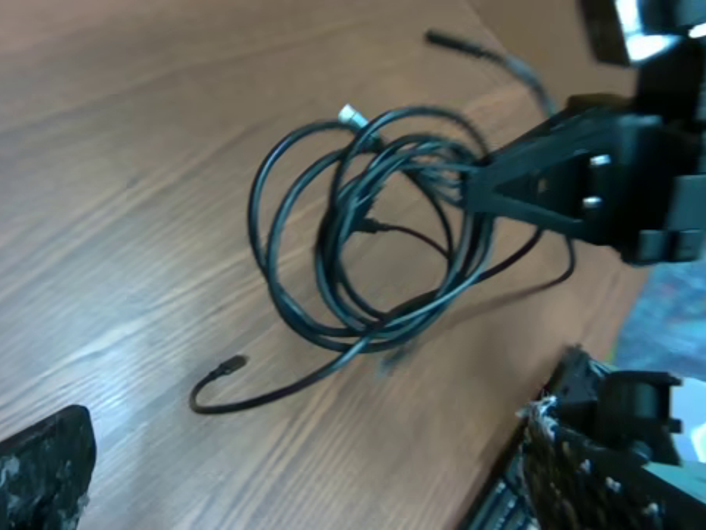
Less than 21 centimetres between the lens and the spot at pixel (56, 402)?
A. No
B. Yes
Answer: A
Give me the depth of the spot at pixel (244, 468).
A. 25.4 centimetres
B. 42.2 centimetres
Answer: B
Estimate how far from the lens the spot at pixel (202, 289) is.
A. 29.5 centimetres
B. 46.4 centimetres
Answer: B
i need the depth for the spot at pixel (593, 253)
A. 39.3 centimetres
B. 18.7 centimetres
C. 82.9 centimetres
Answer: C
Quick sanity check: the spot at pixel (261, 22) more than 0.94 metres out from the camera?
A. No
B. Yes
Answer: A
